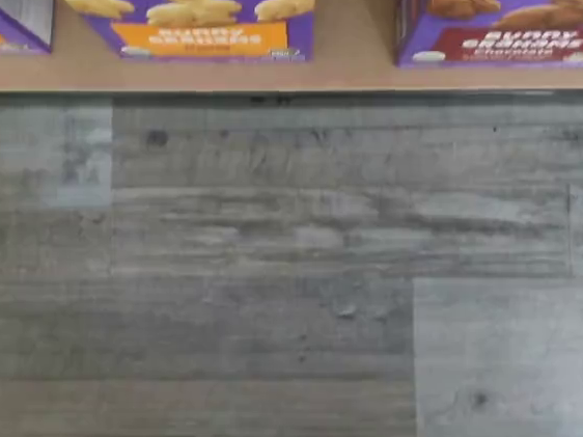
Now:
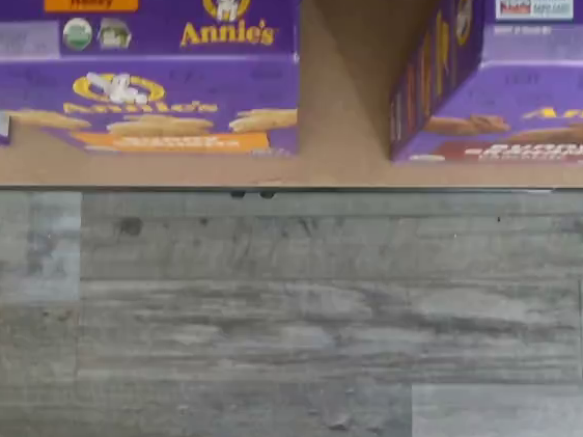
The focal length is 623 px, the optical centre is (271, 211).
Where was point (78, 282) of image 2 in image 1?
[110, 189]
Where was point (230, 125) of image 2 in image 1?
[256, 9]
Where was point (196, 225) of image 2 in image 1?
[217, 138]
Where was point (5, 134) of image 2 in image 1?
[48, 42]
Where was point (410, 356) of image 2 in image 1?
[412, 253]
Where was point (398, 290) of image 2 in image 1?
[402, 194]
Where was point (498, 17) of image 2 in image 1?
out of view
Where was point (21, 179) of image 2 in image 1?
[61, 84]
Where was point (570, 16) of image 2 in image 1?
out of view
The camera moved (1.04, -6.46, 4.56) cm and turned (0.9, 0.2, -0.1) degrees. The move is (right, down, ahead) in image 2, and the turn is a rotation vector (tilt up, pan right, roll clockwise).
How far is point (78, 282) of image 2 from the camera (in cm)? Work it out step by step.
In image 1: (110, 189)
Lens distortion: small
Without the rotation = (110, 189) rotated by (-0.9, -0.2, 0.1) degrees = (108, 198)
Parallax in y = 198 - 282 = -84 px
Pixels from centre = 198 - 211 = -13 px
Depth = (focal length * move down - pixels from centre * move ahead) / parallax = (623 * (-6.46) - (-13) * 4.56) / (-84) = (-4024.58 - (-59.28)) / (-84) = -3965.3 / (-84) = 47.2 cm
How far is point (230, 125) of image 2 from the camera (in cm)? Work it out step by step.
In image 1: (256, 9)
Lens distortion: small
Without the rotation = (256, 9) rotated by (-0.9, -0.2, 0.1) degrees = (254, 20)
Parallax in y = 20 - 125 = -105 px
Pixels from centre = 20 - 211 = -191 px
Depth = (focal length * move down - pixels from centre * move ahead) / parallax = (623 * (-6.46) - (-191) * 4.56) / (-105) = (-4024.58 - (-870.96)) / (-105) = -3153.62 / (-105) = 30.0 cm
